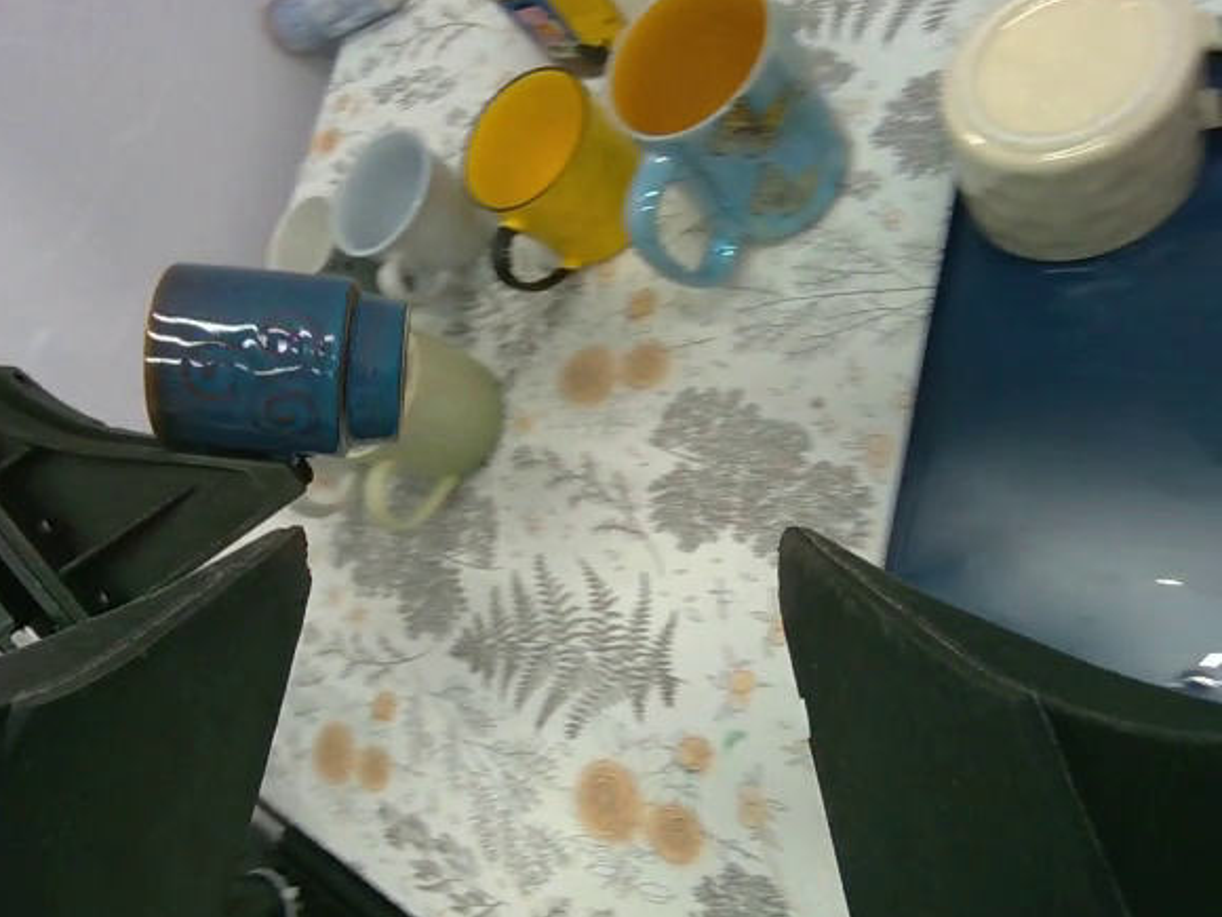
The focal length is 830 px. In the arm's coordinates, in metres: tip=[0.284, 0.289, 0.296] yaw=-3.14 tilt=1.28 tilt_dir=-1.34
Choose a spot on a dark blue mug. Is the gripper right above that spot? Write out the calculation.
Dark blue mug: at (245, 344)
Spot straight below the gripper: (929, 652)
Error right in the picture ≈ -0.129 m
Error up in the picture ≈ 0.082 m
Picture right, in the arm's axes = (cos(yaw), sin(yaw)) = (cos(-3.14), sin(-3.14)) = (-1.000, -0.002)
Picture up, in the arm's axes = (-sin(yaw), cos(yaw)) = (0.002, -1.000)
Move = error right · picture right + error up · picture up = -0.129 · (-1.000, -0.002) + 0.082 · (0.002, -1.000) = (0.129, -0.082) m
Target = tip + move = (0.284, 0.289) + (0.129, -0.082) = (0.413, 0.207) m
Length of the move = √(0.129² + (-0.082)²) = 0.153 m
Lined up (within 0.02 m)? 0.153 ≥ 0.02, so no
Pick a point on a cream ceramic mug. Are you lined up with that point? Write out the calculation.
Cream ceramic mug: at (1079, 106)
Spot straight below the gripper: (929, 652)
Error right in the picture ≈ 0.097 m
Error up in the picture ≈ 0.179 m
Picture right, in the arm's axes = (cos(yaw), sin(yaw)) = (cos(-3.14), sin(-3.14)) = (-1.000, -0.002)
Picture up, in the arm's axes = (-sin(yaw), cos(yaw)) = (0.002, -1.000)
Move = error right · picture right + error up · picture up = 0.097 · (-1.000, -0.002) + 0.179 · (0.002, -1.000) = (-0.097, -0.179) m
Target = tip + move = (0.284, 0.289) + (-0.097, -0.179) = (0.187, 0.110) m
Length of the move = √((-0.097)² + (-0.179)²) = 0.204 m
Lined up (within 0.02 m)? 0.204 ≥ 0.02, so no
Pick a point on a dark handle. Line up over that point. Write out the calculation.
Dark handle: at (502, 239)
Spot straight below the gripper: (929, 652)
Error right in the picture ≈ -0.174 m
Error up in the picture ≈ 0.226 m
Picture right, in the arm's axes = (cos(yaw), sin(yaw)) = (cos(-3.14), sin(-3.14)) = (-1.000, -0.002)
Picture up, in the arm's axes = (-sin(yaw), cos(yaw)) = (0.002, -1.000)
Move = error right · picture right + error up · picture up = -0.174 · (-1.000, -0.002) + 0.226 · (0.002, -1.000) = (0.174, -0.226) m
Target = tip + move = (0.284, 0.289) + (0.174, -0.226) = (0.458, 0.063) m
Length of the move = √(0.174² + (-0.226)²) = 0.285 m
Lined up before moving (within 0.02 m)? 0.285 ≥ 0.02, so no
